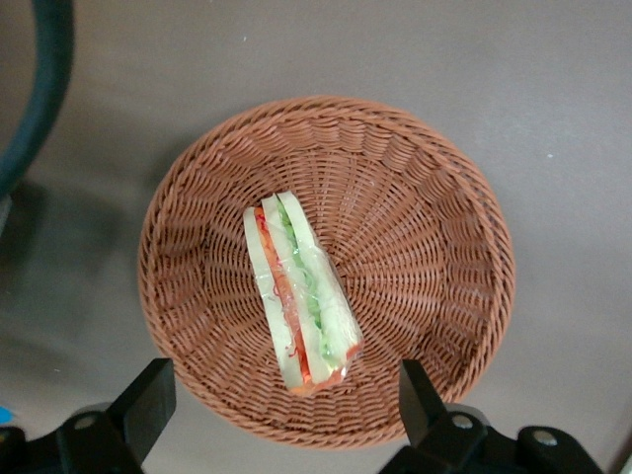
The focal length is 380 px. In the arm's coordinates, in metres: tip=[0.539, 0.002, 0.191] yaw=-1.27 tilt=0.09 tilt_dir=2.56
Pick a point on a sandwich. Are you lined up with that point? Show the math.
Sandwich: at (300, 290)
Where the gripper would land: (310, 285)
Offset right in the image ~ -0.006 m
Offset up in the image ~ -0.003 m
Image right, in the arm's axes = (cos(yaw), sin(yaw)) = (cos(-1.27), sin(-1.27)) = (0.296, -0.955)
Image up, in the arm's axes = (-sin(yaw), cos(yaw)) = (0.955, 0.296)
Move = offset right * image right + offset up * image up = -0.006 * (0.296, -0.955) + (-0.003) * (0.955, 0.296) = (-0.005, 0.005) m
New position = tip + move = (0.539, 0.002) + (-0.005, 0.005) = (0.534, 0.007) m
Length of the move = sqrt((-0.005)**2 + 0.005**2) = 0.007 m
Lined up (within 0.02 m)? 0.007 < 0.02, so yes
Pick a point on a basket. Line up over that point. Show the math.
Basket: at (425, 197)
Where the gripper would land: (310, 285)
Offset right in the image ~ 0.088 m
Offset up in the image ~ 0.052 m
Image right, in the arm's axes = (cos(yaw), sin(yaw)) = (cos(-1.27), sin(-1.27)) = (0.296, -0.955)
Image up, in the arm's axes = (-sin(yaw), cos(yaw)) = (0.955, 0.296)
Move = offset right * image right + offset up * image up = 0.088 * (0.296, -0.955) + 0.052 * (0.955, 0.296) = (0.076, -0.069) m
New position = tip + move = (0.539, 0.002) + (0.076, -0.069) = (0.615, -0.067) m
Length of the move = sqrt(0.076**2 + (-0.069)**2) = 0.103 m
Already lined up (within 0.02 m)? 0.103 >= 0.02, so no
